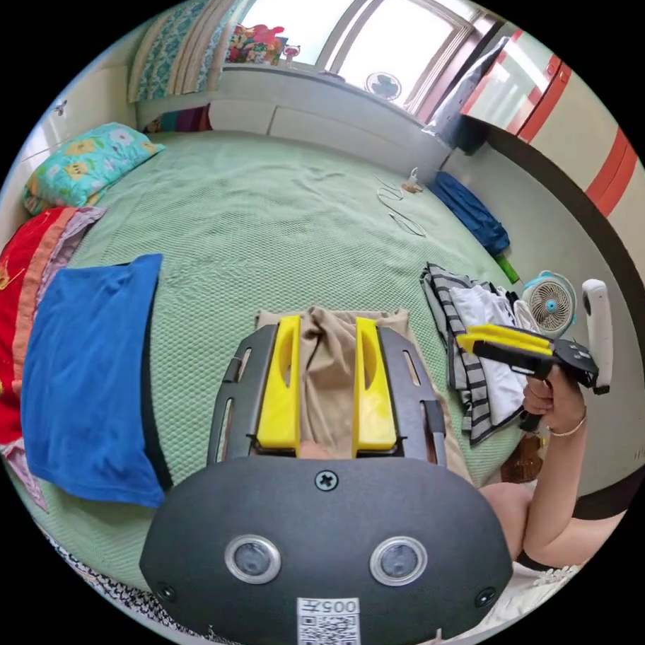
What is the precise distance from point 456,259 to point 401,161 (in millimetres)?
1433

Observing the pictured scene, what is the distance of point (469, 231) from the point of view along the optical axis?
53.26 inches

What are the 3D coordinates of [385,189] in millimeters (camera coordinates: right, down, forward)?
(385, -840, 1057)

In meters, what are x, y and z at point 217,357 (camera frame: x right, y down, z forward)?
(-0.170, 0.055, 0.293)

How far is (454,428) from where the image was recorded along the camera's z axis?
37.6 cm

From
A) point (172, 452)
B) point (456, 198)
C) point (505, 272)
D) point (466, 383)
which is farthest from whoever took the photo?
point (456, 198)

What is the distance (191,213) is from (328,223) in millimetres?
421

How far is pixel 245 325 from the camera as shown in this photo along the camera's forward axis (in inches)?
13.18

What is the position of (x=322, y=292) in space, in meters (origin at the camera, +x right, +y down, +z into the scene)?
(-0.001, -0.066, 0.432)

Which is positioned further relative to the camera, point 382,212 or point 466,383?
point 382,212

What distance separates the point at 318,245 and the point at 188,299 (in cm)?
34.7

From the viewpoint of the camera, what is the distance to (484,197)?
4.246ft

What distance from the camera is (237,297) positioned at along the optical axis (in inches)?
14.17

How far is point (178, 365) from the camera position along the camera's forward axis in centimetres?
26.4

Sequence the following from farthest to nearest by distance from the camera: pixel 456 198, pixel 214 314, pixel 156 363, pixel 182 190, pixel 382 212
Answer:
pixel 456 198 → pixel 382 212 → pixel 182 190 → pixel 214 314 → pixel 156 363

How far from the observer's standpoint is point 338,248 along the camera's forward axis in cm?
53.5

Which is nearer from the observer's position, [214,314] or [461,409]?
[214,314]

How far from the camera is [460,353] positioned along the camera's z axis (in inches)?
17.60

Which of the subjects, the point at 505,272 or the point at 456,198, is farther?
the point at 456,198

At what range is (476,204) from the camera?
126.2 cm

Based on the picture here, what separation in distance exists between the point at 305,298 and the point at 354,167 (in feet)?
4.382

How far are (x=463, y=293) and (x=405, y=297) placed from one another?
19.3cm

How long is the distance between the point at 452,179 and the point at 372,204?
1.460m
